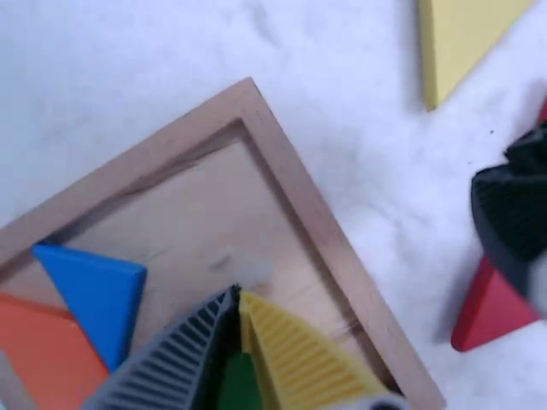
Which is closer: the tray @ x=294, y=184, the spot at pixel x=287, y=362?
spot at pixel x=287, y=362
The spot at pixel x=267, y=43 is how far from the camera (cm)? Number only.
12.9
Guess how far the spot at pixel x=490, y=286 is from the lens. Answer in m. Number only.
0.127
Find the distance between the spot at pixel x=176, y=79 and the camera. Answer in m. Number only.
0.130
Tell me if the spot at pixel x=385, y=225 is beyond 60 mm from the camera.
yes
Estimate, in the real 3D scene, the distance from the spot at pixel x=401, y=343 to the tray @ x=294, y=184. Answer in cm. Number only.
6.6
